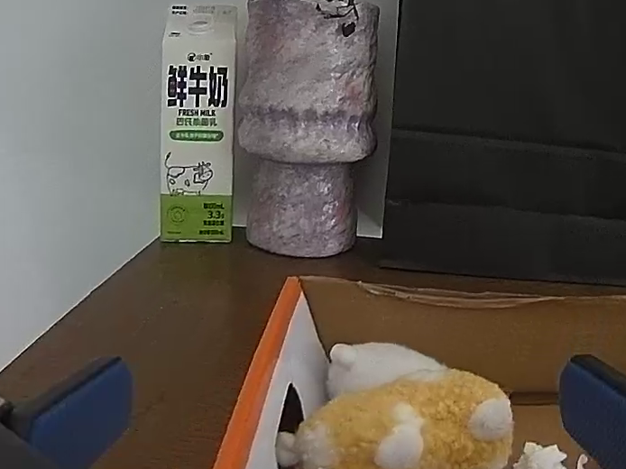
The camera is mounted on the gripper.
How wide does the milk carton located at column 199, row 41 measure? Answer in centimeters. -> 6.8 centimeters
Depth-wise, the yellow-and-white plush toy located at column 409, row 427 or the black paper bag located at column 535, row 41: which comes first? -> the yellow-and-white plush toy
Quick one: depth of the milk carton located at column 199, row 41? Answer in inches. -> 24.2 inches
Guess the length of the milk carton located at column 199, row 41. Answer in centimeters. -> 23.1 centimeters
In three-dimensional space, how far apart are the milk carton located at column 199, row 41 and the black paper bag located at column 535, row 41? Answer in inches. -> 12.2 inches
